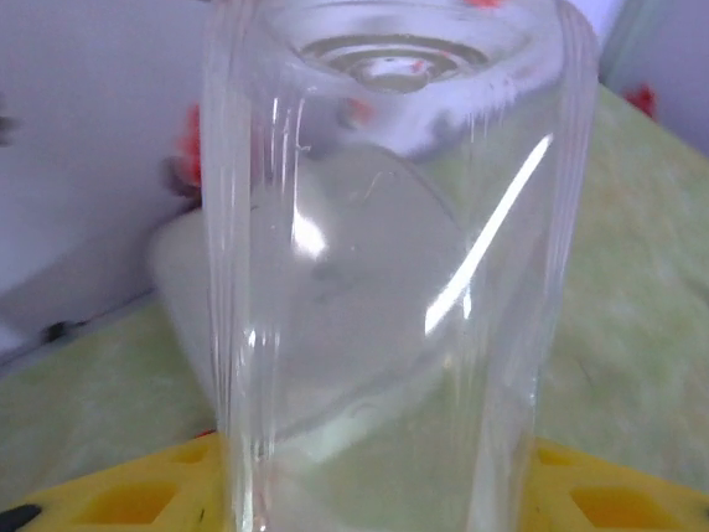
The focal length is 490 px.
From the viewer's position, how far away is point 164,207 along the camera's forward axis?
1.496 ft

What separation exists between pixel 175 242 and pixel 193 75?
5.36 inches

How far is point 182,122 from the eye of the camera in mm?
406

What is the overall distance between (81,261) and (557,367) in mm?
455

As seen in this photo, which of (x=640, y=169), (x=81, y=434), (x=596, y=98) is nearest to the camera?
(x=81, y=434)

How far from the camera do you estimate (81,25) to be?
31.5 cm

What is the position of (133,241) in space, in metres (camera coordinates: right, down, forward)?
(-0.209, -0.023, 0.463)

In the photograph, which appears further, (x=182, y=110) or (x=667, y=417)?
(x=667, y=417)

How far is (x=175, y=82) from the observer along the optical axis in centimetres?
37.8

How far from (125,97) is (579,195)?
0.493 meters

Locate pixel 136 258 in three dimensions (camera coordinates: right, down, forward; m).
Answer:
(-0.213, -0.007, 0.481)

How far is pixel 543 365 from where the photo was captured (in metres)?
0.460

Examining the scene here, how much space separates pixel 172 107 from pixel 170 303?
156 millimetres

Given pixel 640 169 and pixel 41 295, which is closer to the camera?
pixel 41 295

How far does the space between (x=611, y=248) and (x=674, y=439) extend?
0.689 feet

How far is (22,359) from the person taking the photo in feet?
1.544

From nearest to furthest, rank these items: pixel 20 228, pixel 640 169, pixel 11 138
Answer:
pixel 11 138, pixel 20 228, pixel 640 169

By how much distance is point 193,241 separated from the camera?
420 mm

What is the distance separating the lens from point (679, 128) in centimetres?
69.2

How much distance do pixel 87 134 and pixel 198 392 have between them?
0.234m

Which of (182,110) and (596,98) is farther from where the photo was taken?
(596,98)

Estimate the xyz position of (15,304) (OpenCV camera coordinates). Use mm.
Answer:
(-301, 34, 435)

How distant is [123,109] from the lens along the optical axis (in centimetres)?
36.9
